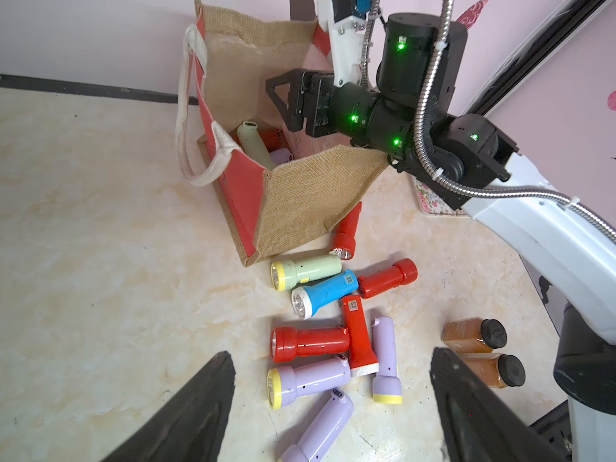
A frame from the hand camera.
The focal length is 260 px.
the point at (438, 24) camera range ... 19.9 centimeters
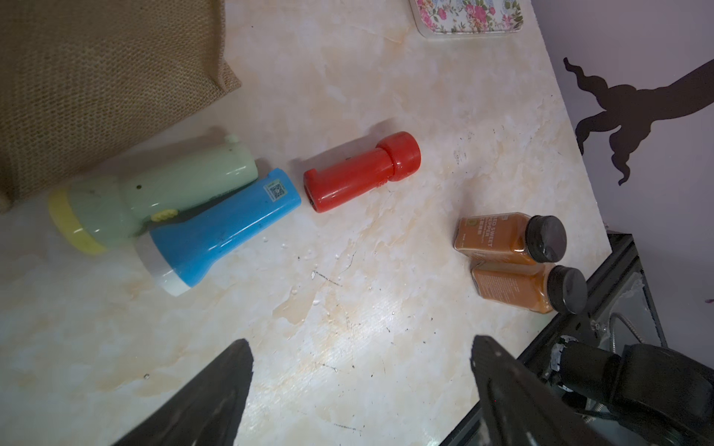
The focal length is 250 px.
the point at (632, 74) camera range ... 43.3 centimeters
